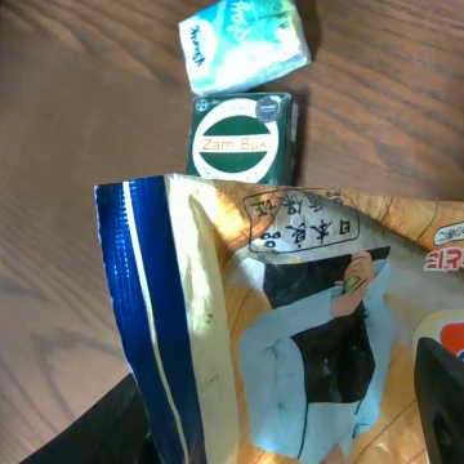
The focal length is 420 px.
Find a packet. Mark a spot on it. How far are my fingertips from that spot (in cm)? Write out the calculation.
Where the fingertips would meet: at (282, 383), depth ≈ 9.5 cm
Packet: at (242, 36), depth ≈ 24.4 cm
Ahead = object depth − fingertip depth = 24.4 − 9.5 = 14.9 cm
Right of the fingertips ≈ -2.4 cm
Down from the fingertips ≈ -14.8 cm
Total distance = √(ahead² + right² + down²) = √(14.9² + (-2.4)² + (-14.8)²) = 21.1 cm
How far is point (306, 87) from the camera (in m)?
0.263
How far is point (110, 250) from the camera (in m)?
0.064
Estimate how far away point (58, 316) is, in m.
0.308
